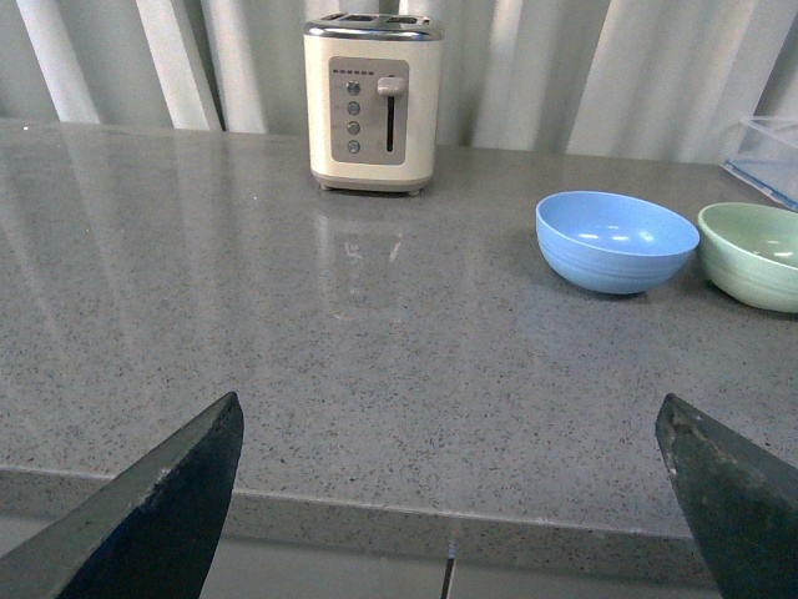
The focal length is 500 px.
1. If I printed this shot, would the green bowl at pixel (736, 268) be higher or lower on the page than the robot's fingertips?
Higher.
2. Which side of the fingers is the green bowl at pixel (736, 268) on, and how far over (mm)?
263 millimeters to the right.
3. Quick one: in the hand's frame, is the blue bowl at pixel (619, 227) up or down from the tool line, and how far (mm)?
103 millimeters down.
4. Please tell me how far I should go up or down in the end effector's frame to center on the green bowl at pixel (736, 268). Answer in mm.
102 millimeters down.
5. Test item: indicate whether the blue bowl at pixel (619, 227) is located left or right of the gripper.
Right.
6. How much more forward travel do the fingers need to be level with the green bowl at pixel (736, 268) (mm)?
~281 millimeters.
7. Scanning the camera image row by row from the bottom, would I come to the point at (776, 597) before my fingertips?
Yes.
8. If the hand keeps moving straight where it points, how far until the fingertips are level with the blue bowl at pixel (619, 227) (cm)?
~37 centimeters.
